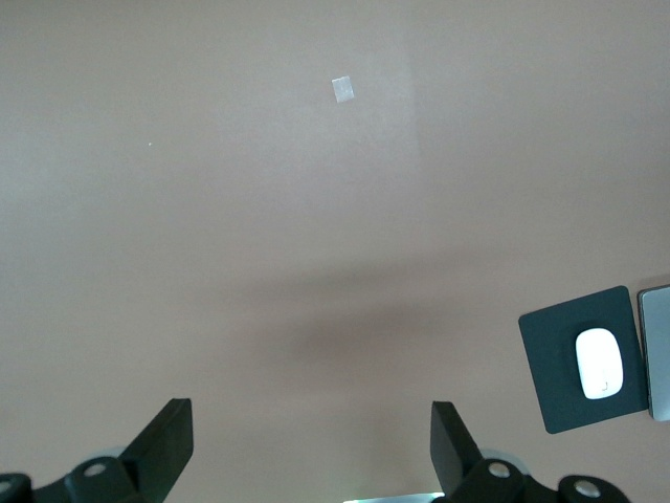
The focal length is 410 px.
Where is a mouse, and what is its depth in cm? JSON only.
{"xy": [599, 355], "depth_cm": 58.3}
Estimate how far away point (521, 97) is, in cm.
53.5
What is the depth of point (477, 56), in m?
0.527
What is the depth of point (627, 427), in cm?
62.4
